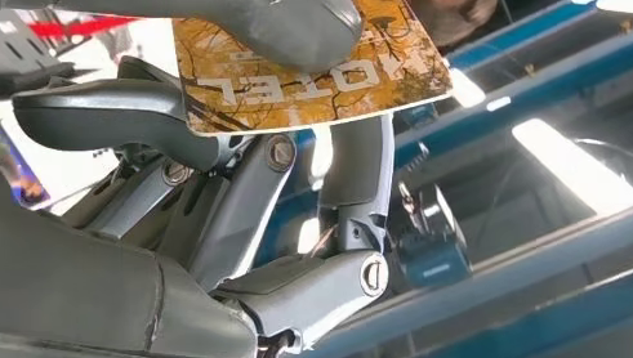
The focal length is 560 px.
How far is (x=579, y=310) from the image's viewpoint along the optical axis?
234.1cm

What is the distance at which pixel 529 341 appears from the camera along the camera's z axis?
94.09 inches

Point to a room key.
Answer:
[348,88]

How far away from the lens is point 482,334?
94.87 inches

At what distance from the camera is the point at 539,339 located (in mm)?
2382

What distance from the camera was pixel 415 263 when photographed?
2374 mm

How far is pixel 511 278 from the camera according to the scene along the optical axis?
2.479 meters

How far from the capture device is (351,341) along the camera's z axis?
2645mm

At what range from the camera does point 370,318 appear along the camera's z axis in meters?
2.581

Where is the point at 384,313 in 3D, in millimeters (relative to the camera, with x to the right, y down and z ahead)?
(316, 614, 2567)
